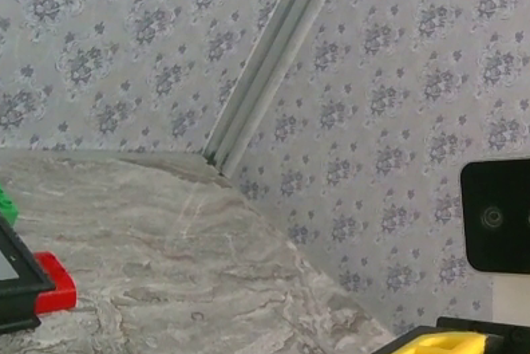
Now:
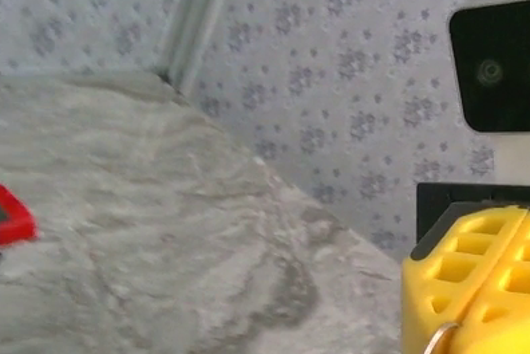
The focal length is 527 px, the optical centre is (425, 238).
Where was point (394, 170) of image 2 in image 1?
[421, 264]
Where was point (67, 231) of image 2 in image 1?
[103, 302]
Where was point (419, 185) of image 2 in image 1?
moved
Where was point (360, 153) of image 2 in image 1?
[389, 245]
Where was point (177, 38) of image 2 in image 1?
[227, 125]
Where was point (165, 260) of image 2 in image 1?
[192, 338]
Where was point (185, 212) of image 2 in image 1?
[216, 291]
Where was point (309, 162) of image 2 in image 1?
[339, 250]
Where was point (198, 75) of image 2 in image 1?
[242, 160]
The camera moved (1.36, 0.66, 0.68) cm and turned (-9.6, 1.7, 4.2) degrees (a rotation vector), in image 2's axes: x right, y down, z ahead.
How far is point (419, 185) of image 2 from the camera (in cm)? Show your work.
In image 1: it moved, so can't triangulate
Depth ≈ 19.4 cm
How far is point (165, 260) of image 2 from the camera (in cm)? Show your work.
In image 1: (192, 338)
Lens distortion: small
Corrected for the turn = (192, 338) rotated by (9.6, -1.7, -4.2) degrees = (183, 266)
Parallax in x = 183 - 165 = 18 px
Pixels from centre = 183 - 425 = -242 px
Depth = (focal length * move right - pixels from centre * move ahead) / parallax = (527 * 1.36 - (-242) * 0.68) / 18 = (716.72 - (-164.56)) / 18 = 881.28 / 18 = 49.0 cm
